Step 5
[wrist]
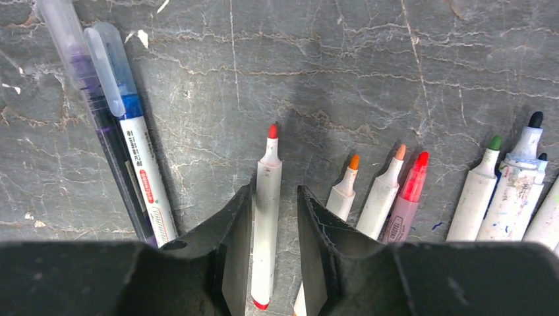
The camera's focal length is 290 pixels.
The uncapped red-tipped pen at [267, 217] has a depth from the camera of 5.9 inches.
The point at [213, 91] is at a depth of 5.5 inches.
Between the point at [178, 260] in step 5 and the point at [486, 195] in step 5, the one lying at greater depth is the point at [486, 195] in step 5.
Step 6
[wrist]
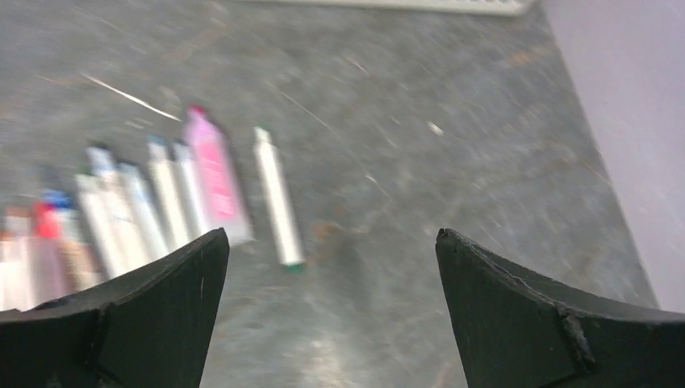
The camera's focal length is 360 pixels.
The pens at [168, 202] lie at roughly 9.4 inches from the camera.
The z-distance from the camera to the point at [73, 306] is 2.8 inches.
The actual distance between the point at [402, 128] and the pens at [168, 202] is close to 7.1 inches.
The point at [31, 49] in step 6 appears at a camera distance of 9.9 inches.
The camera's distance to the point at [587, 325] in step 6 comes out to 2.4 inches.
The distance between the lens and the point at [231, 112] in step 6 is 10.5 inches.
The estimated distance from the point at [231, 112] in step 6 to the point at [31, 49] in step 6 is 5.7 inches.
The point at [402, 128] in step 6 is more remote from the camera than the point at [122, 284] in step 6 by 8.0 inches.
